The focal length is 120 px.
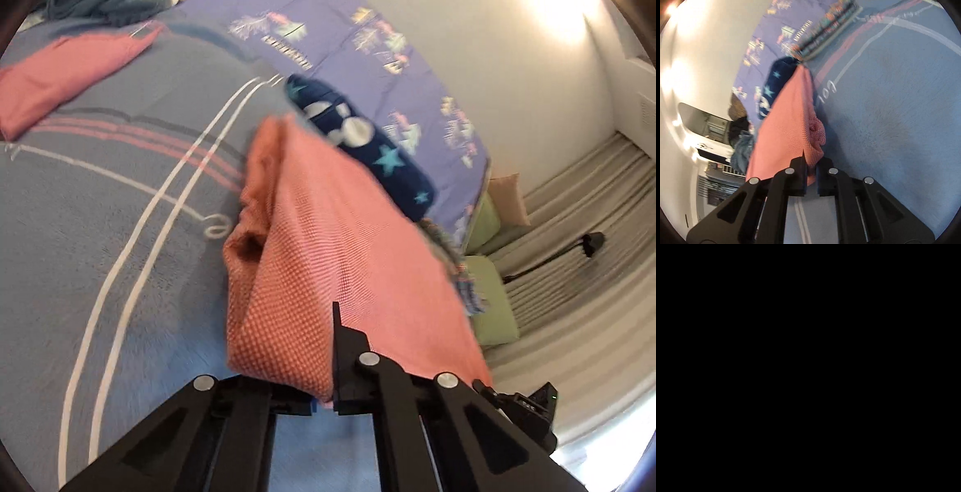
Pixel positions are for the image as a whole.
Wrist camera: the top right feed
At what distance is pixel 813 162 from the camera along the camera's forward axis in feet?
0.302

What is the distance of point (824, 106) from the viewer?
172 millimetres

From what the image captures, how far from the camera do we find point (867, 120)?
10.9cm

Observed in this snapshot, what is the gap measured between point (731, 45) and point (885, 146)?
1.510 m

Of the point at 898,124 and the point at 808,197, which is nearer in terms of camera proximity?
the point at 898,124

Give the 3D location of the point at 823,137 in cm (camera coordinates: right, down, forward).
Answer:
(1.5, 2.2, 13.2)

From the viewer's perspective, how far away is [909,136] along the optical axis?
6.9 cm

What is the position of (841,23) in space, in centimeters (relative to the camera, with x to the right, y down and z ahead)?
(7.0, -21.7, 19.1)

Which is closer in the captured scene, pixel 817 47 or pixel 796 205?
pixel 796 205

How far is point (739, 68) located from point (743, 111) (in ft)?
1.720

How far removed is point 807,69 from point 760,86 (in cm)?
81.2

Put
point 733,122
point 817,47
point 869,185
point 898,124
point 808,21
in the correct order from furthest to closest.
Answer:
1. point 733,122
2. point 808,21
3. point 817,47
4. point 898,124
5. point 869,185

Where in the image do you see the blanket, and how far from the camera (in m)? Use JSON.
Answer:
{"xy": [895, 112], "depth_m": 0.086}

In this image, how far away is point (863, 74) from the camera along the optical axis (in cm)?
12.8

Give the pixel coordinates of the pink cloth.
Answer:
[788,120]

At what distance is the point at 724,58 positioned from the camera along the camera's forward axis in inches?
37.56

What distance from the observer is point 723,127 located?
126.04 inches

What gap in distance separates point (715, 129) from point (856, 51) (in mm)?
4429

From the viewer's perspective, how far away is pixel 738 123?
117.2 centimetres
